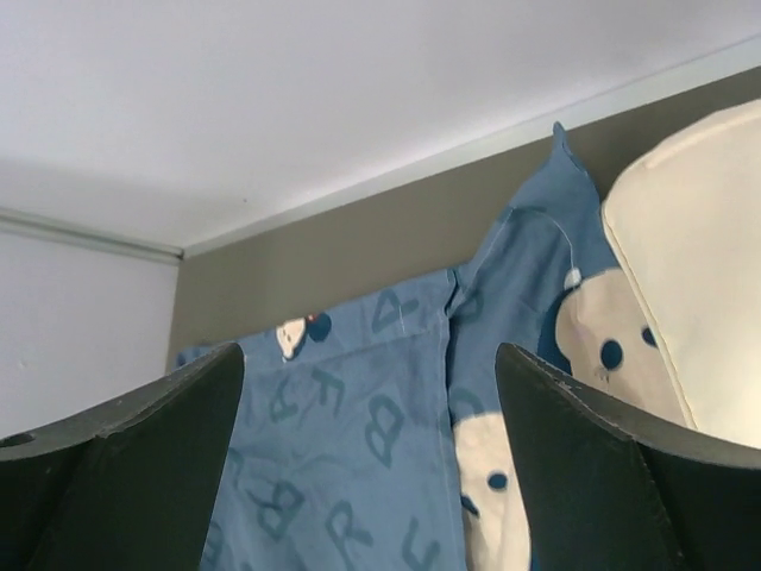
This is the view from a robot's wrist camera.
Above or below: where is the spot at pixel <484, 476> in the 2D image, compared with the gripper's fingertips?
The spot at pixel <484, 476> appears below the gripper's fingertips in the 2D image.
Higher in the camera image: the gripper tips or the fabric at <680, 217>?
In the camera image, the fabric at <680, 217> appears higher than the gripper tips.
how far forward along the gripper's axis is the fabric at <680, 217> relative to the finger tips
Around 8.1 centimeters to go.
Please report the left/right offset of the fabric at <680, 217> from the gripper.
14.2 centimeters to the right, roughly.
